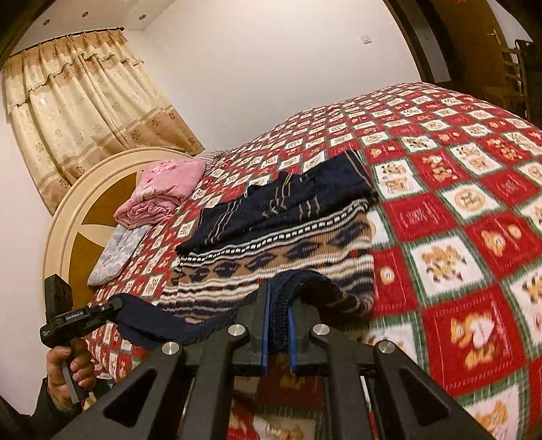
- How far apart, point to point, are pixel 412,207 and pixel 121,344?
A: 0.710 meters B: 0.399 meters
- A
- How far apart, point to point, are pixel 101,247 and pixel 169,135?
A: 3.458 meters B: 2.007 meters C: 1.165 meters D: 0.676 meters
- C
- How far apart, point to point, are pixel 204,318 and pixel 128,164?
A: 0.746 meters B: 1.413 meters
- B
